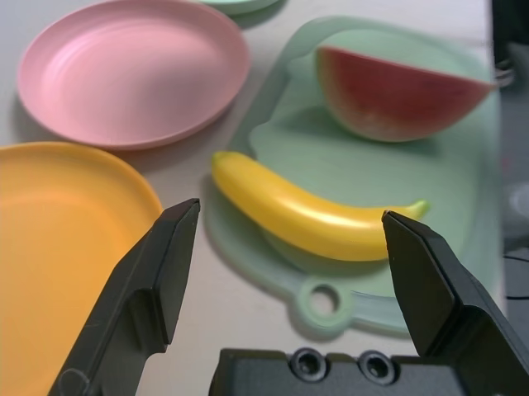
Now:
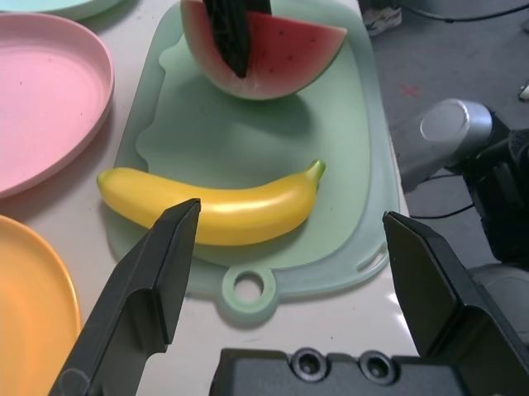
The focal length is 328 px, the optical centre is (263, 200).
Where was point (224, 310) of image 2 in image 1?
[296, 315]
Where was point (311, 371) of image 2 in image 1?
on the gripper
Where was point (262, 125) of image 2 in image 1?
[371, 152]
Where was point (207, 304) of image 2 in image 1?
[279, 304]
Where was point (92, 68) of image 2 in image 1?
[228, 60]
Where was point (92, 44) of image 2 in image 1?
[235, 38]
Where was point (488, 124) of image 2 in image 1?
out of view
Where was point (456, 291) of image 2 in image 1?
on the gripper
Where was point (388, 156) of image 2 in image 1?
[494, 217]
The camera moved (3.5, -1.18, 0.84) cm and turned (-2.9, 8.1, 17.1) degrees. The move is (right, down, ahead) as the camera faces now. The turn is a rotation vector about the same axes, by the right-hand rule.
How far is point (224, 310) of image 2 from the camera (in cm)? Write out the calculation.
Match in image 1: (296, 315)
Lens distortion: small
Without the rotation = (296, 315) rotated by (2.9, -8.1, -17.1) degrees = (279, 288)
Parallax in x = 279 - 224 = 55 px
Pixels from centre = 279 - 263 = 16 px
Depth = (focal length * move right - pixels from centre * move ahead) / parallax = (328 * 3.5 - 16 * 0.84) / 55 = (1148 - 13.44) / 55 = 1134.56 / 55 = 20.6 cm
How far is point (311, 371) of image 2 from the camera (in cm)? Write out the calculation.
Match in image 1: it moves with the camera, so can't triangulate
Estimated depth: about 6.1 cm
